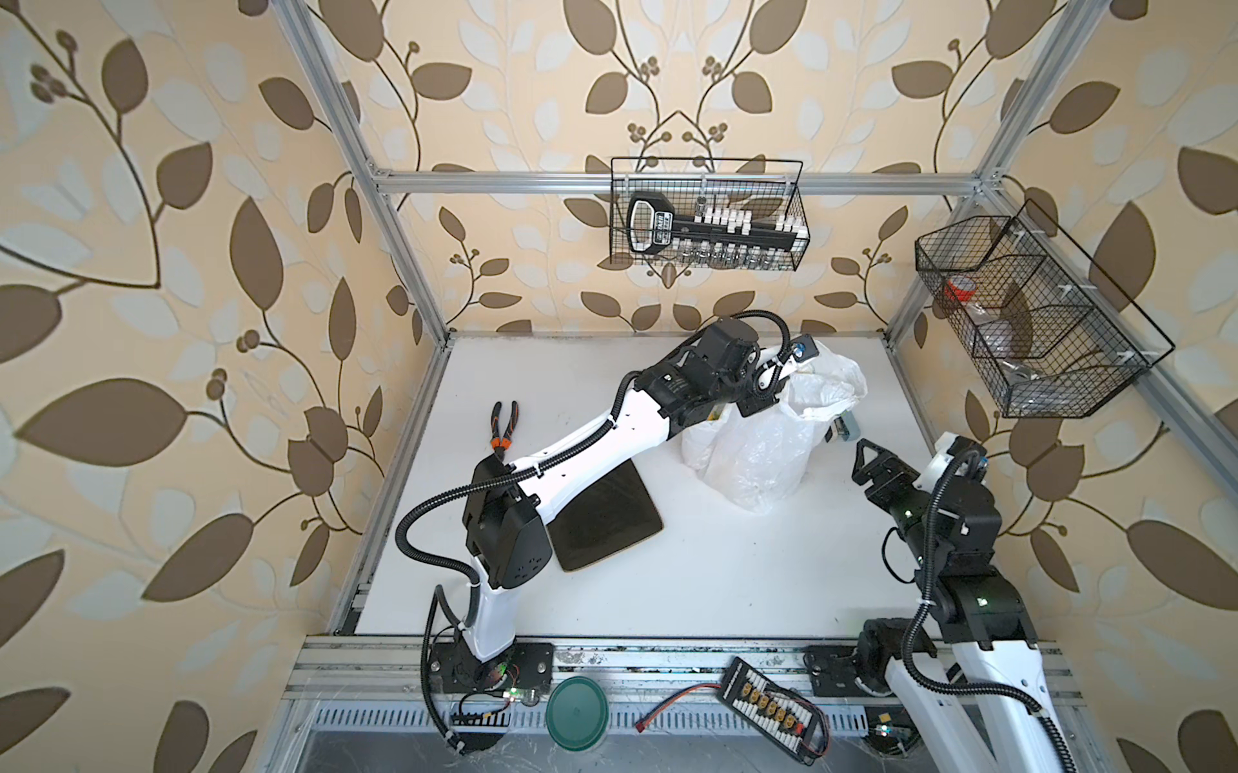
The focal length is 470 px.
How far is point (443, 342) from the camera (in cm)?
126.1
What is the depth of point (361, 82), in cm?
82.2
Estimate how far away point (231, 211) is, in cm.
64.8
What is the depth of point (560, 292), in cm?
117.1
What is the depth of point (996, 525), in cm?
50.2
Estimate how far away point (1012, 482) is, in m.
0.880
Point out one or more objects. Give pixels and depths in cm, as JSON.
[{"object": "red capped clear bottle", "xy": [961, 287], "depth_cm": 89.5}, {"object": "rear black wire basket", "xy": [752, 225], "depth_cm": 83.1}, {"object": "black charger board", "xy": [786, 721], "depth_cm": 69.6}, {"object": "aluminium frame post", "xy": [314, 51], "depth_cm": 76.8}, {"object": "black tool in basket", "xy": [653, 228], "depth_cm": 86.6}, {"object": "green round lid", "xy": [577, 707], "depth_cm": 63.1}]
